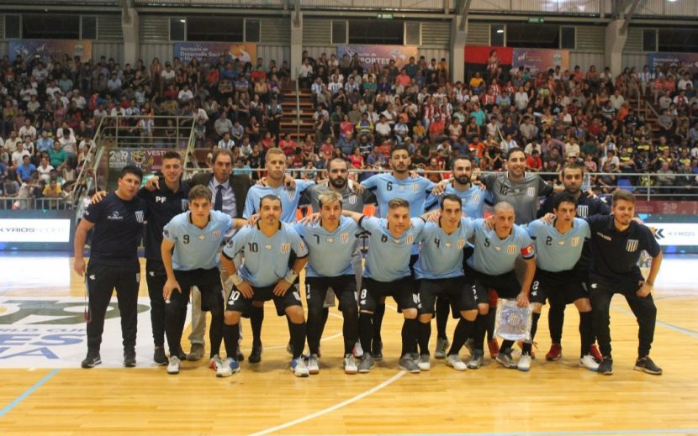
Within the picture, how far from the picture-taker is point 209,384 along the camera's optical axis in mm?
6156

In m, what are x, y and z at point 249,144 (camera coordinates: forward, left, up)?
(20.52, 2.86, 2.13)

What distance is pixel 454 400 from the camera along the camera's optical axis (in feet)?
18.7

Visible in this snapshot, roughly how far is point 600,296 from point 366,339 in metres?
2.26

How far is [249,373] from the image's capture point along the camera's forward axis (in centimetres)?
655

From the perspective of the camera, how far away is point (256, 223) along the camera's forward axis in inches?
255

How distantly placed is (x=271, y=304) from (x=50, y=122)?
43.5 feet

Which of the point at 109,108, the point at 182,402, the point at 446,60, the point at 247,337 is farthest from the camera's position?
the point at 446,60

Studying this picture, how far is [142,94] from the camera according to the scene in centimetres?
2236

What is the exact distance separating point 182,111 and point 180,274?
16.3 meters

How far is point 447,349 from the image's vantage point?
7.54 m

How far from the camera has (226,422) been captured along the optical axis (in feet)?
16.8

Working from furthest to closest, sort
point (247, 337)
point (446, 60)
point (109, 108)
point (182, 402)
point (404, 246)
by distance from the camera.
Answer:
point (446, 60)
point (109, 108)
point (247, 337)
point (404, 246)
point (182, 402)

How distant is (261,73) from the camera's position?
78.7 ft

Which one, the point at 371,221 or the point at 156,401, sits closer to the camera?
the point at 156,401

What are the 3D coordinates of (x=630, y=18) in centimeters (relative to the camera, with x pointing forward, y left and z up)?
(2555, -1007, 713)

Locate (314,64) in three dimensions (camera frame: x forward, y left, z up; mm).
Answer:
(24703, 1179, 5326)

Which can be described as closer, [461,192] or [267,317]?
[461,192]

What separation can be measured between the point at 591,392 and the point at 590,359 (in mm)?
904

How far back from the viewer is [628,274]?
22.4 ft

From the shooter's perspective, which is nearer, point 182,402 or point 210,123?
point 182,402

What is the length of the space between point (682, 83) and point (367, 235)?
22586 millimetres

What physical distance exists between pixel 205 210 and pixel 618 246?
390cm
